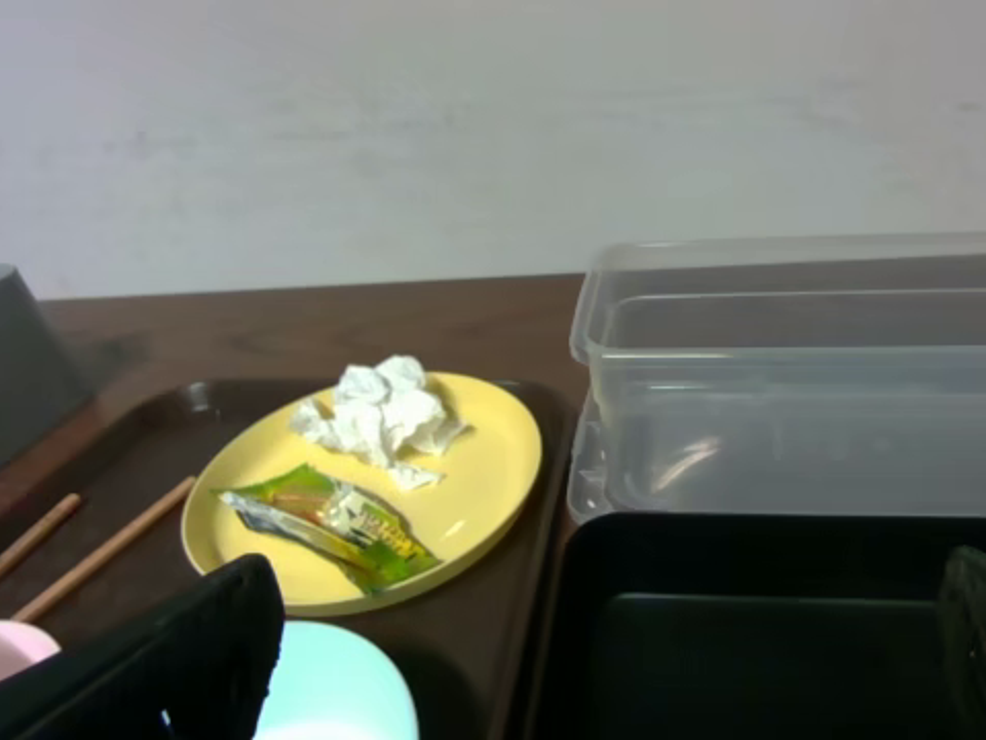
Guess how far the tissue is from the lens. Roughly is fine.
371 millimetres.

Say whether the arm needs to shift left or right to align with the tissue.
Left, as far as I can tell.

Should the hand be moved left or right to match up with the plate at (x=463, y=510)?
Left!

Which way should I jog the tool to line it up with the chopstick at (x=153, y=514), left or right?
For the chopstick at (x=153, y=514), it's left.

Is the chopstick at (x=153, y=514) beyond where the jaws end up after a 90 millimetres advance along their pointing direction? Write 1 for yes and 0 for no.
1

